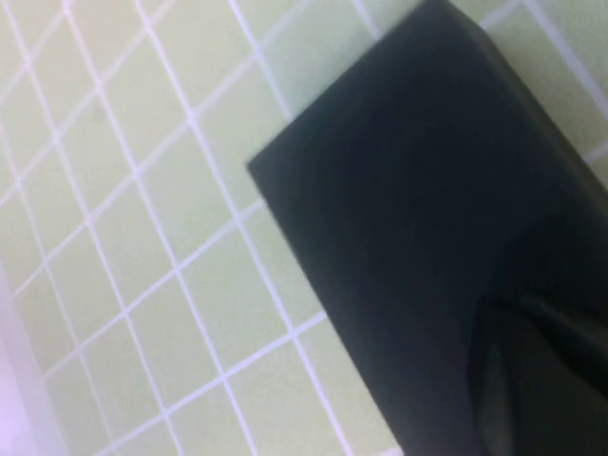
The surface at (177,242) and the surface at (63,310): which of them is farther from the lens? The surface at (63,310)
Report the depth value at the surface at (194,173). 21.8cm
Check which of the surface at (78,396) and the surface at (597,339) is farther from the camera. The surface at (78,396)
